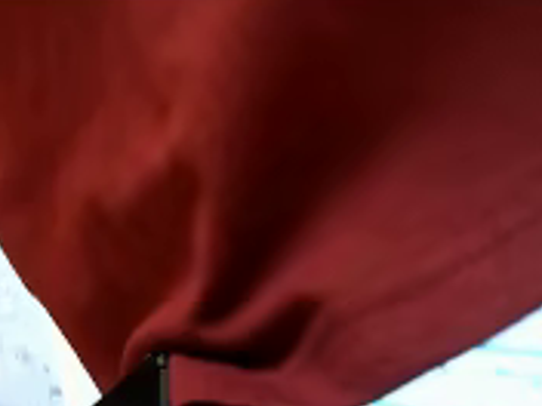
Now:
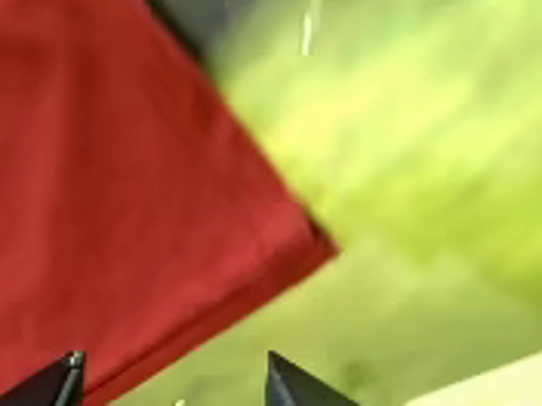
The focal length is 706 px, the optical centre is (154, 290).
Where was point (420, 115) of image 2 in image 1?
out of view
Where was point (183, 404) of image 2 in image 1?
out of view
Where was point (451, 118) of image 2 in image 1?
out of view
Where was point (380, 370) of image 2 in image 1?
out of view
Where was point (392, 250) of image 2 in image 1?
out of view
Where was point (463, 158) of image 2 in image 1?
out of view
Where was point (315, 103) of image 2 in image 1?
out of view
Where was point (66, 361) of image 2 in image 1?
on the gripper
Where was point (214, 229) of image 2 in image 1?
out of view
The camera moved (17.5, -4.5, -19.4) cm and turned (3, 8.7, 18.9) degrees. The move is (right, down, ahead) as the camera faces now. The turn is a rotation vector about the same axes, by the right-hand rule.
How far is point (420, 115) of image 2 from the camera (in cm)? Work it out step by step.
Match in image 1: out of view, so can't triangulate
Depth ~ 26.2 cm
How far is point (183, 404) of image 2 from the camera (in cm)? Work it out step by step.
Match in image 1: out of view, so can't triangulate
Depth ~ 33.8 cm
